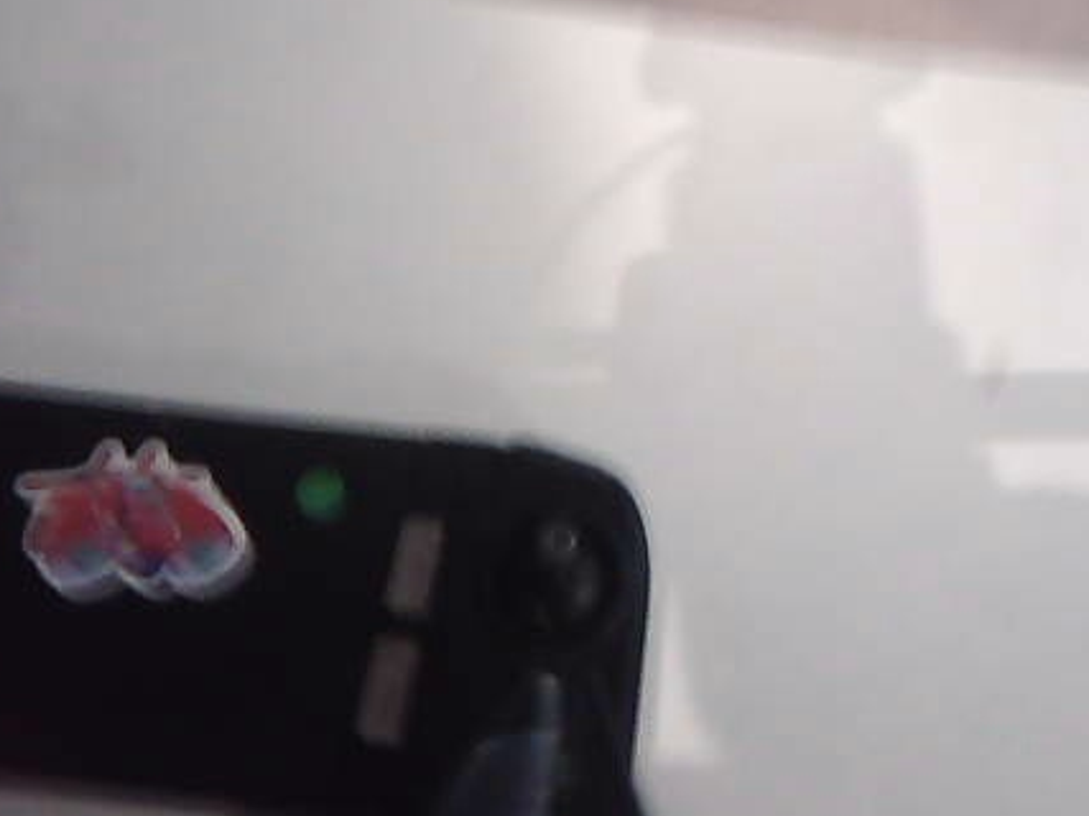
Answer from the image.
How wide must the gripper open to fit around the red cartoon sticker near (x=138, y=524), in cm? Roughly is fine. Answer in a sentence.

Measured across, the red cartoon sticker near (x=138, y=524) comes to 3 centimetres.

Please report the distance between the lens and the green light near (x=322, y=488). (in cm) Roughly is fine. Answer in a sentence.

The green light near (x=322, y=488) is at a depth of 26 centimetres.

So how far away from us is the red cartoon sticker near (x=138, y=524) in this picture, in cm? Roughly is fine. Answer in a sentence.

The red cartoon sticker near (x=138, y=524) sits 25 centimetres from the camera.

